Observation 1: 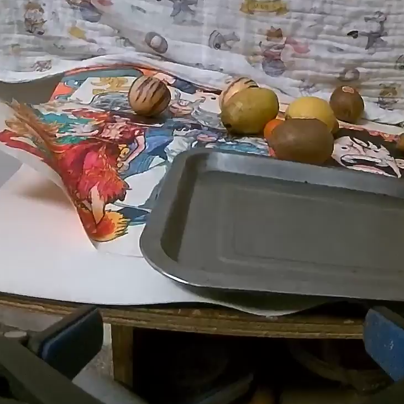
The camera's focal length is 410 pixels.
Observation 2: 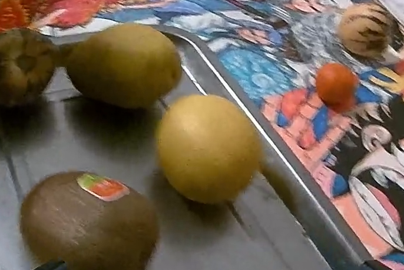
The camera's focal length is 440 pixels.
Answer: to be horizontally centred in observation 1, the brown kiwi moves left.
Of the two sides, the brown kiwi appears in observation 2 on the left.
